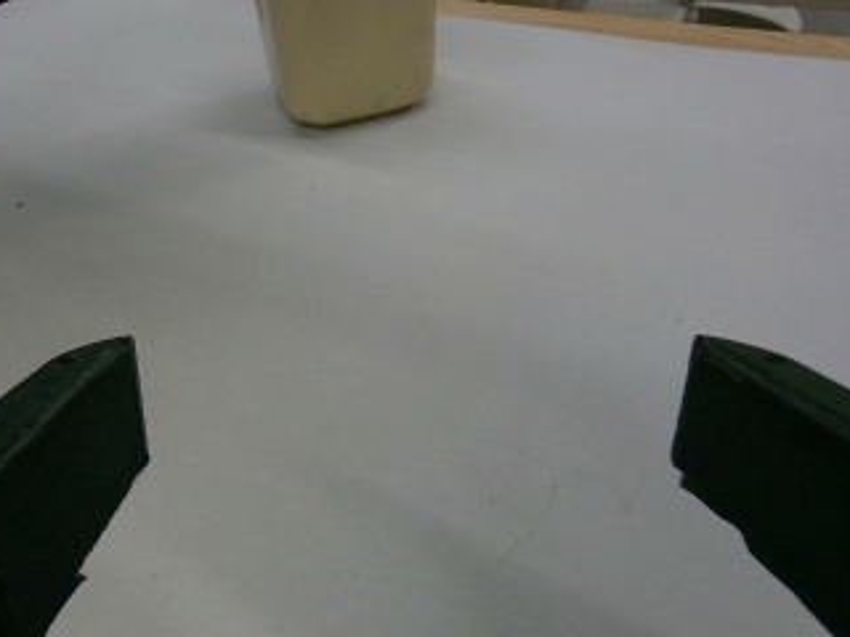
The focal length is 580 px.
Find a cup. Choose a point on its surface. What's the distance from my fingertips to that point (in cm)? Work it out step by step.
Where the fingertips would meet: at (402, 362), depth ≈ 11.2 cm
Cup: at (349, 62), depth ≈ 27.5 cm
Ahead = object depth - fingertip depth = 27.5 - 11.2 = 16.3 cm
Right of the fingertips ≈ -1.2 cm
Down from the fingertips ≈ -13.2 cm
Straight-line distance = √(ahead² + right² + down²) = √(16.3² + (-1.2)² + (-13.2)²) = 21.0 cm
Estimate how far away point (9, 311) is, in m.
0.226
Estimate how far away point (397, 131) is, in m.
0.295
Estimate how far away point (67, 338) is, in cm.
21.1
